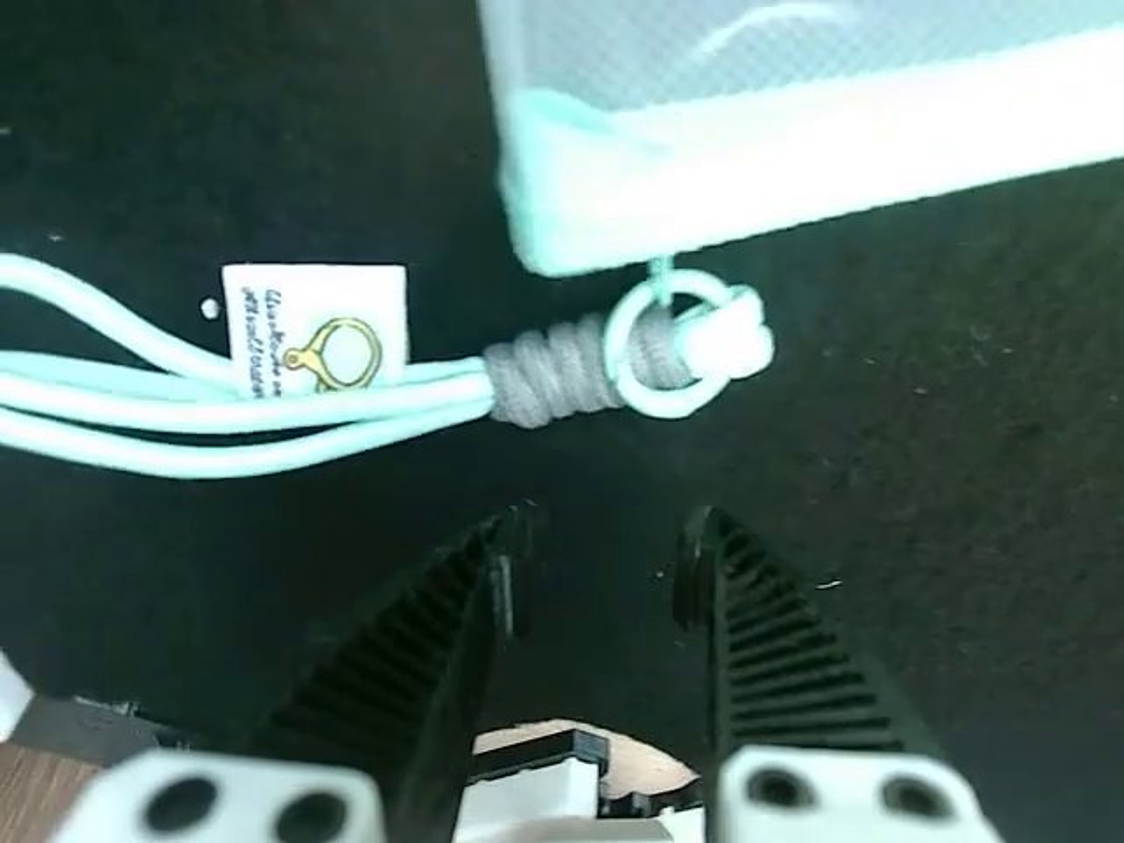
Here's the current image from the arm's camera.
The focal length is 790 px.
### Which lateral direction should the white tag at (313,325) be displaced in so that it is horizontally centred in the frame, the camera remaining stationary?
Right.

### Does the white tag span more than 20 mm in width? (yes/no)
Yes.

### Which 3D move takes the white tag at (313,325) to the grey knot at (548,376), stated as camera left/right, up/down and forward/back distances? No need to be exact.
Right: 41 mm, down: 9 mm, back: 2 mm.

